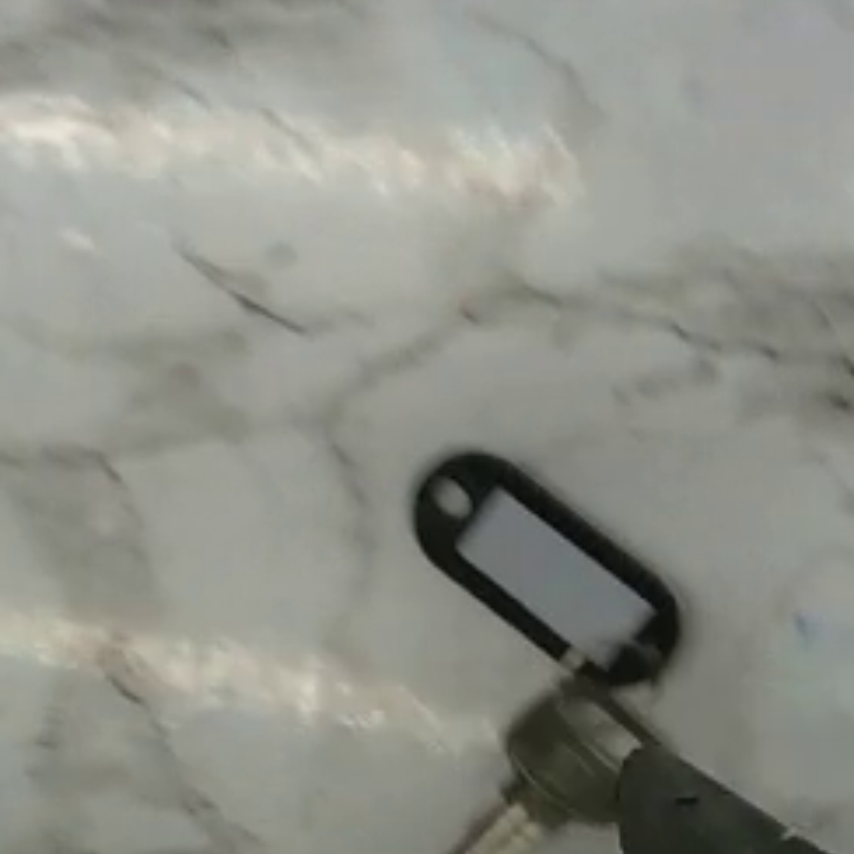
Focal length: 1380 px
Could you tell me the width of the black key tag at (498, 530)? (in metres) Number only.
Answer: 0.021
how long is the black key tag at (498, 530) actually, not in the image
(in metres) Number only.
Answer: 0.048
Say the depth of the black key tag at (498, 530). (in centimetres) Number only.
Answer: 22.1
